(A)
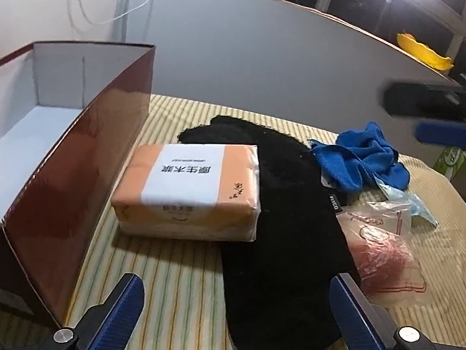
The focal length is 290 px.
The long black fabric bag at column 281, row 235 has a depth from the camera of 218 mm.
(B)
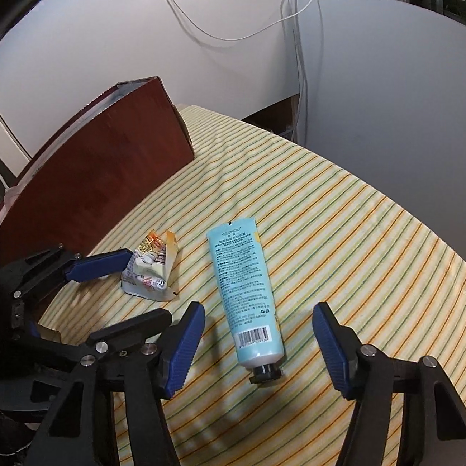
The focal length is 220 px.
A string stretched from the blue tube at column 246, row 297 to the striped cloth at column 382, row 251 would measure 101 mm.
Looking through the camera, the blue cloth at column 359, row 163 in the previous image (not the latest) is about 319 mm away.
